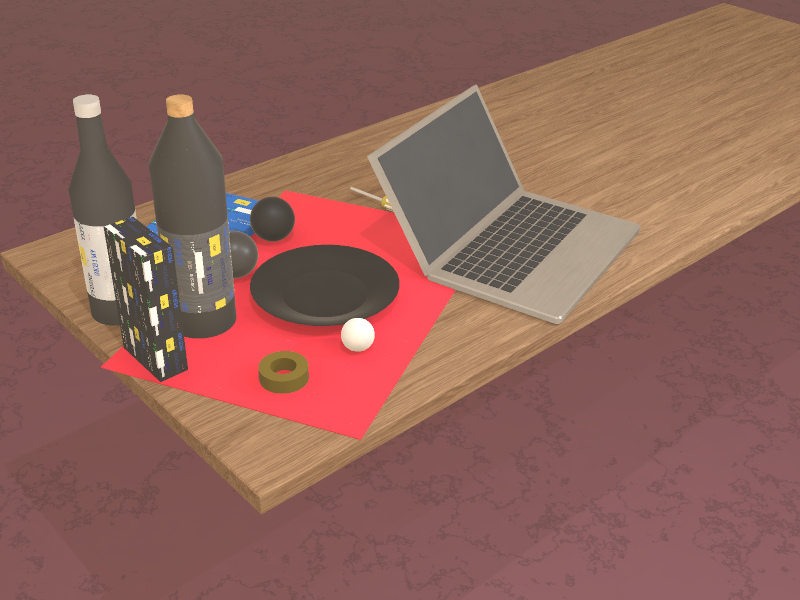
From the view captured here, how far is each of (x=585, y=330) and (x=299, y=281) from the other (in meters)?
1.280

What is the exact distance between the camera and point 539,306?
1.369 meters

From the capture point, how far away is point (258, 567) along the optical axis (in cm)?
189.3

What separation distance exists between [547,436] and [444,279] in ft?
2.932

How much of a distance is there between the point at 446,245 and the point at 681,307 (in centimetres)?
134.8

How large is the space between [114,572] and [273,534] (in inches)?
11.83

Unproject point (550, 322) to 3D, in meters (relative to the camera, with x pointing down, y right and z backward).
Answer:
(0.030, 0.201, -1.357)

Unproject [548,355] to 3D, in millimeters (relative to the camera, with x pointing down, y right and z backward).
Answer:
(134, 360, -2457)

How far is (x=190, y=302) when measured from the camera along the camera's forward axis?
50.50 inches

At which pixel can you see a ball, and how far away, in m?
(357,334), 1.270 m

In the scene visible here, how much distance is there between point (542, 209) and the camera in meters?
1.592

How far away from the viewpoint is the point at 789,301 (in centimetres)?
267.2

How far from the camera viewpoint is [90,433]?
86.36 inches

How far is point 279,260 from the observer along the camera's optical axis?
1443 millimetres

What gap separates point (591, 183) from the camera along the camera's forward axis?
5.579 feet

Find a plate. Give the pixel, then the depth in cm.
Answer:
[324,285], 141.6 cm

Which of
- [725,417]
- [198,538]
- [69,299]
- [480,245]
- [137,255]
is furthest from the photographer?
[725,417]

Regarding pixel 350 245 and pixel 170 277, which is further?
pixel 350 245

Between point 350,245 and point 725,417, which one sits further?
point 725,417
